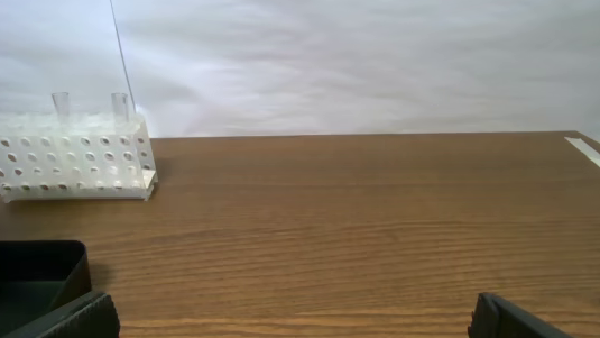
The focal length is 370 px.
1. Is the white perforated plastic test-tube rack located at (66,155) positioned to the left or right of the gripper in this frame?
Left.
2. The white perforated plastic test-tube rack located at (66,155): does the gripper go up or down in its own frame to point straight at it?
Down.
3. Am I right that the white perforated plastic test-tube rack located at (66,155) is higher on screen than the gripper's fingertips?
Yes.
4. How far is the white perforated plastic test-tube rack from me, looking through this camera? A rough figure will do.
0.43 m.
